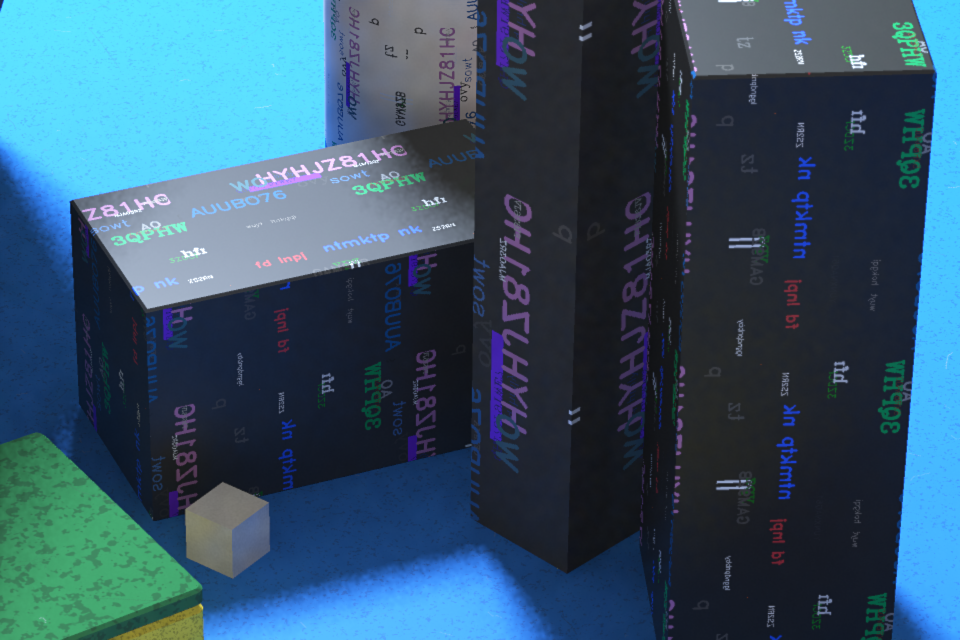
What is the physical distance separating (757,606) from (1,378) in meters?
0.276

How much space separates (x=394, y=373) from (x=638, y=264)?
100 millimetres

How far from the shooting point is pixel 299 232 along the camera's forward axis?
1.259 metres

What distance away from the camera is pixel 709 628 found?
1.184 metres

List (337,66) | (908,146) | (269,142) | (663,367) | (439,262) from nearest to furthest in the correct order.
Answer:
(908,146)
(663,367)
(439,262)
(337,66)
(269,142)

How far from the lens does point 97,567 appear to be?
3.898 feet

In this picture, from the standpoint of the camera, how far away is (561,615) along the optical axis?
122.6 cm

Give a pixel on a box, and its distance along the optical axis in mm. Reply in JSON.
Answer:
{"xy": [280, 317], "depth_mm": 1243}

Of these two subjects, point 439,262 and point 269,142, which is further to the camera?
point 269,142

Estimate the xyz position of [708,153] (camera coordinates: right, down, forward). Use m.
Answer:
(0.059, -0.043, 1.101)

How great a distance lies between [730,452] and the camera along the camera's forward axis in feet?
3.781

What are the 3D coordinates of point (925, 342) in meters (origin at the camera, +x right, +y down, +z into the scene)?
(0.142, 0.007, 1.351)

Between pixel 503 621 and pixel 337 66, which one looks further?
pixel 337 66

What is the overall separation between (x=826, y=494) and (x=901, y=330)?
0.056 metres

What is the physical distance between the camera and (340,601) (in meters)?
1.230

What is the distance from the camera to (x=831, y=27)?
111.2 centimetres

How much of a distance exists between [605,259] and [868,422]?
94 mm

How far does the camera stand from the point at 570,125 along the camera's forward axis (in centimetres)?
116.3
